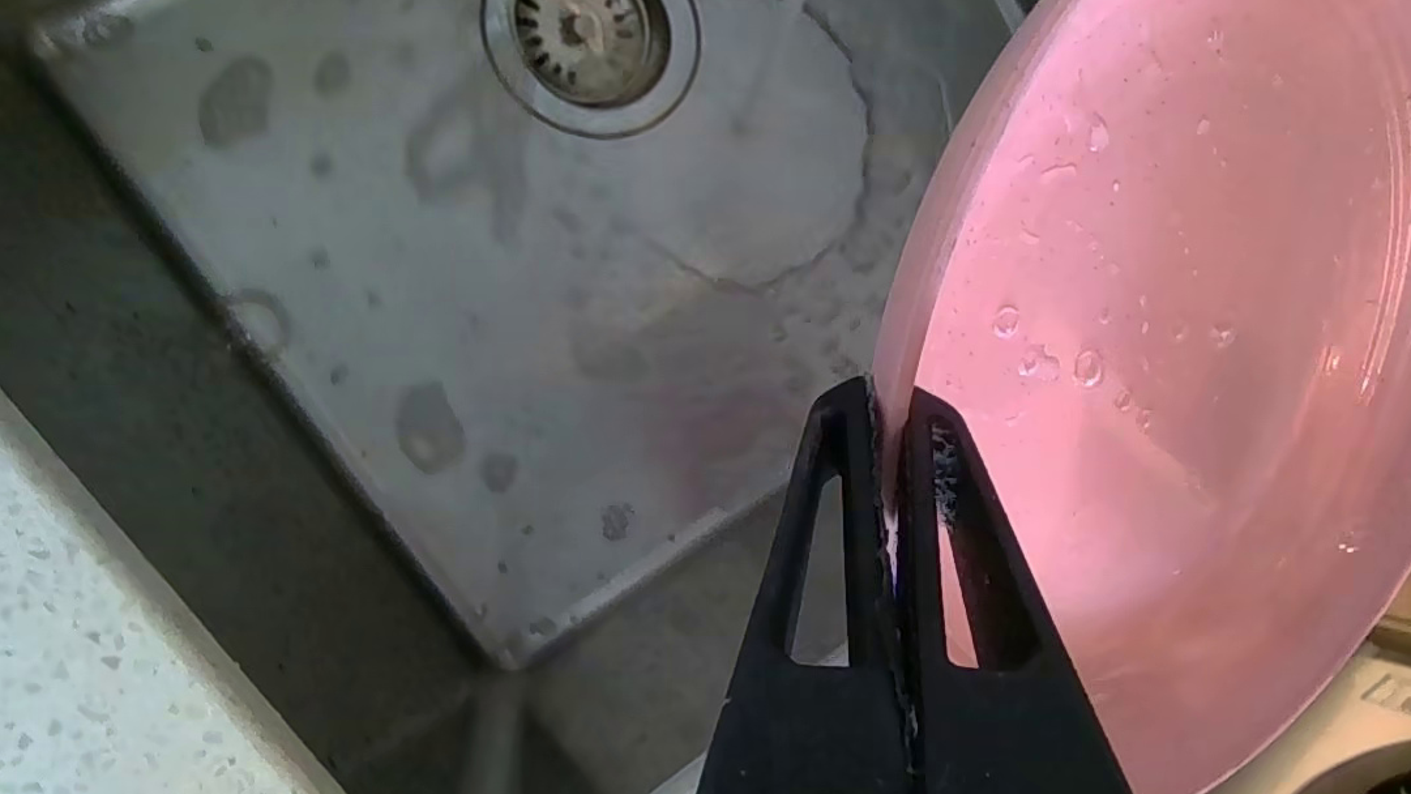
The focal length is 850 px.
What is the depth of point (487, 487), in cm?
45.8
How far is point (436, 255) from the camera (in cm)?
44.9
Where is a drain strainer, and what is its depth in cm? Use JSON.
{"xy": [589, 17], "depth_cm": 47.0}
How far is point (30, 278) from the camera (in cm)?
28.8
